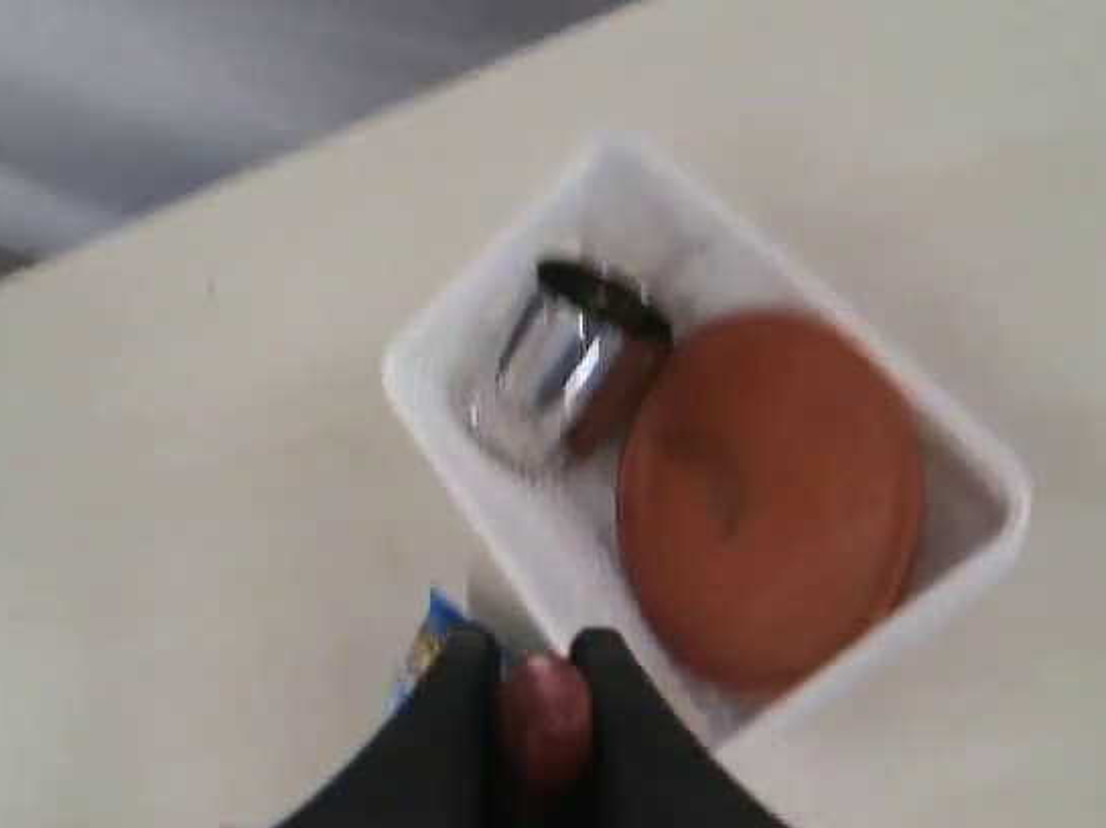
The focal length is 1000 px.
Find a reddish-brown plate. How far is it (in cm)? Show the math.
Location: (770, 502)
Endpoints: (636, 594), (896, 390)
Size in pixels = sqrt((896 - 636)**2 + (594 - 390)**2) = 330 px
Physical size ~ 12.7 cm
Distance = focal length * physical size / size in pixels = 1000 * 12.7 / 330 = 38.5 cm
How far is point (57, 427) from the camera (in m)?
0.70
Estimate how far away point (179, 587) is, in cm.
59.3
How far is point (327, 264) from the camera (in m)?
0.58
